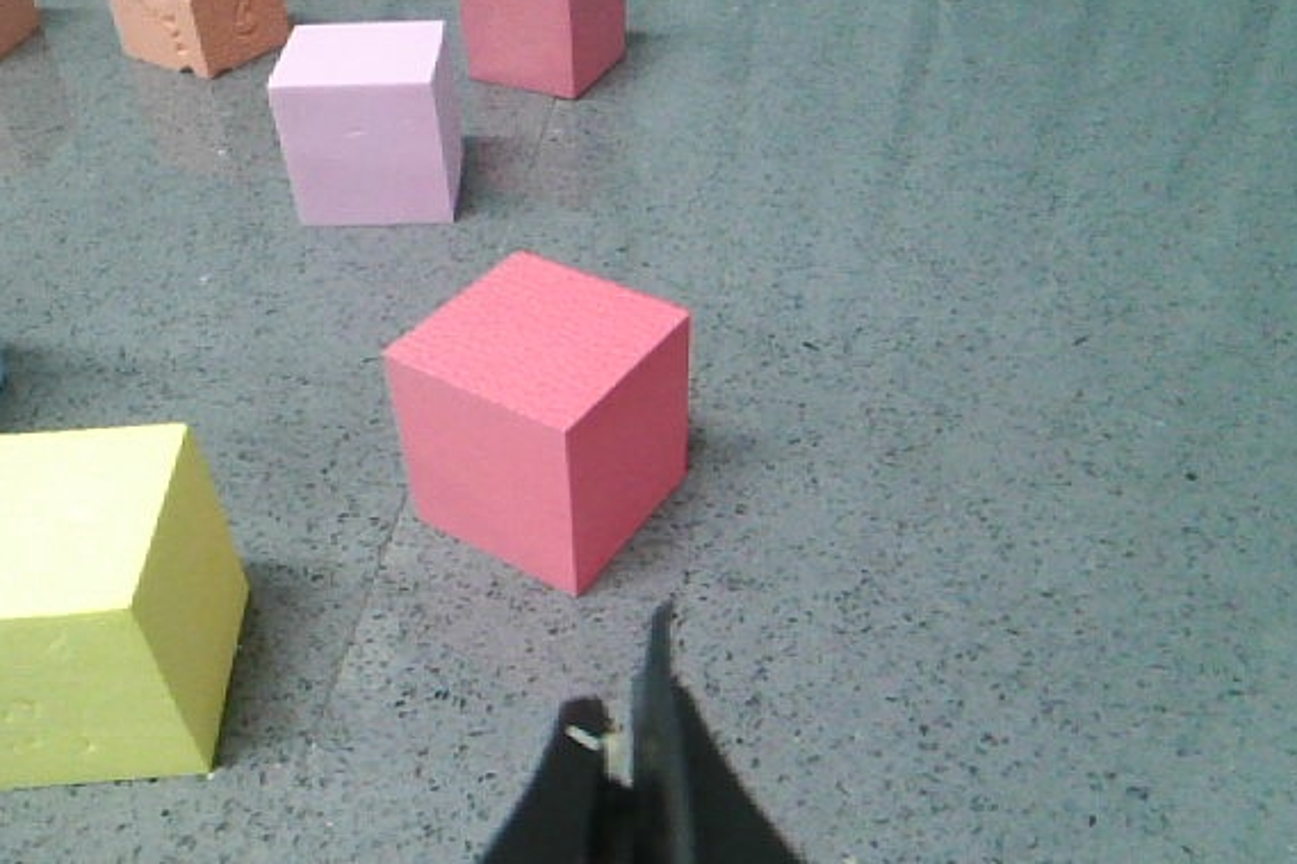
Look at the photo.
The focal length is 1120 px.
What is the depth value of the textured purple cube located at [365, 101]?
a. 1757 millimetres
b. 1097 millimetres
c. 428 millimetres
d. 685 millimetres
c

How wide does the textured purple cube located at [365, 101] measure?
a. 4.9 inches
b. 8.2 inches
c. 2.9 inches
c

